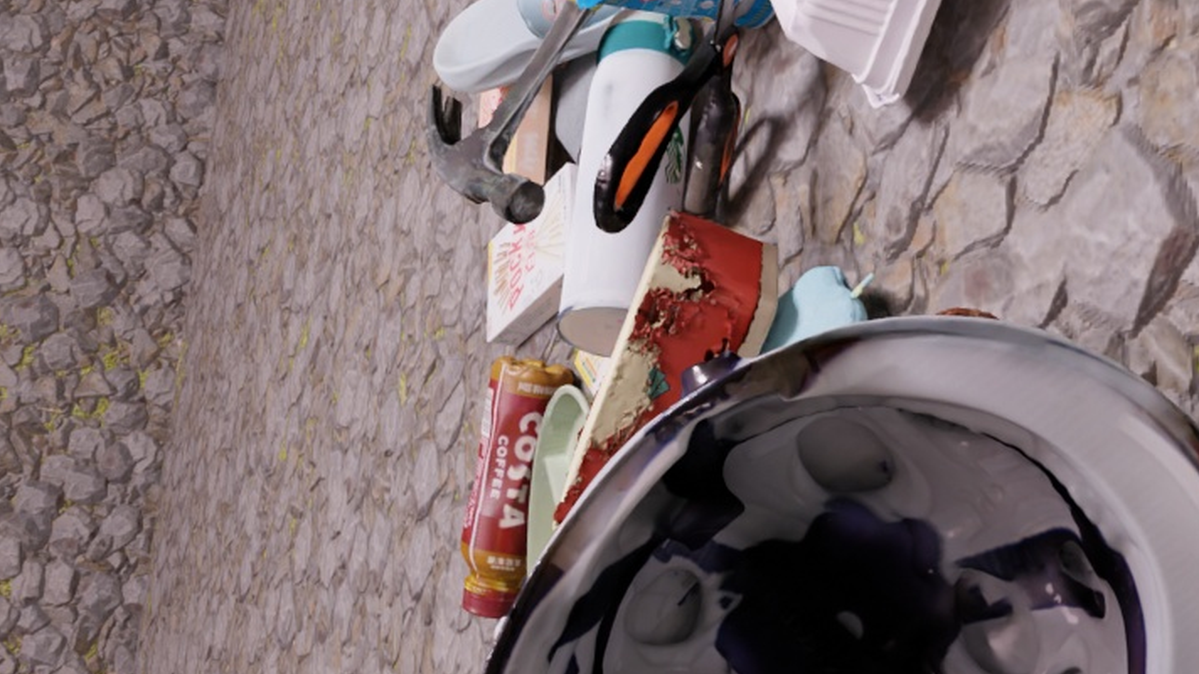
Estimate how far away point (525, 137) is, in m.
1.179
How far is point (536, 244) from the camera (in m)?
1.130
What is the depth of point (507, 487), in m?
1.040
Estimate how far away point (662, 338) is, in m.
0.742
